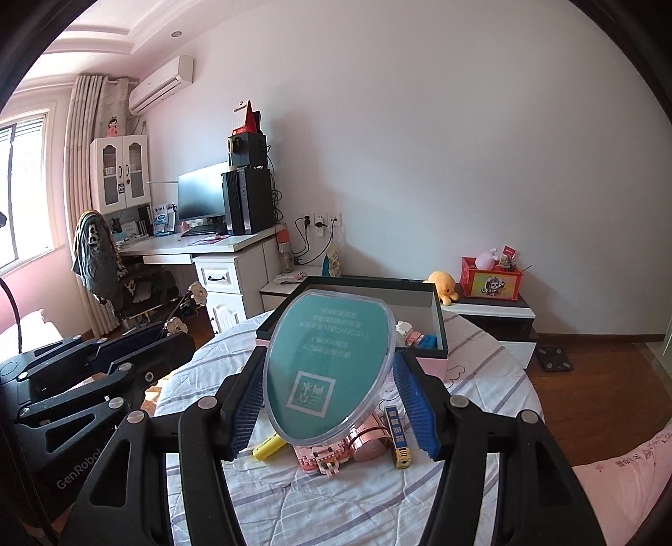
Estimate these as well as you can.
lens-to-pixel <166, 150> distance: 66.2 inches
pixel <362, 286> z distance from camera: 21.6 inches
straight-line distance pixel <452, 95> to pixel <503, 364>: 56.9 inches
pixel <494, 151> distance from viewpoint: 42.6 inches
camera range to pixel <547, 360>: 45.4 inches
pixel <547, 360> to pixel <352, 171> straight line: 66.5 inches
